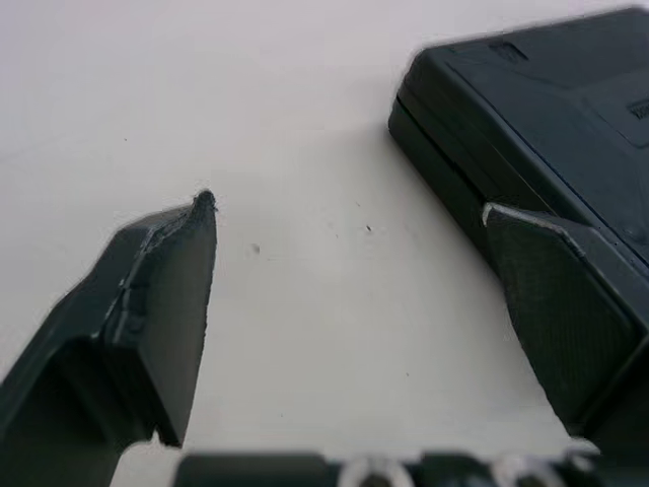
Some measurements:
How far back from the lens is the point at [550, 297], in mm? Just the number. 72
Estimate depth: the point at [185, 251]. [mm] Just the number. 73
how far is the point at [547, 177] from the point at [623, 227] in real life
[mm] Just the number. 32
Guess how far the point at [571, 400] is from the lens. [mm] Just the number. 67
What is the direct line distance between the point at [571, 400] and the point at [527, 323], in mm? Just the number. 16
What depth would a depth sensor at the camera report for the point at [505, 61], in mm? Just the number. 198
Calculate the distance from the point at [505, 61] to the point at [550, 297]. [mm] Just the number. 170
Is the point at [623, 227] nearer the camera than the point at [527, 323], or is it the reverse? point at [527, 323]
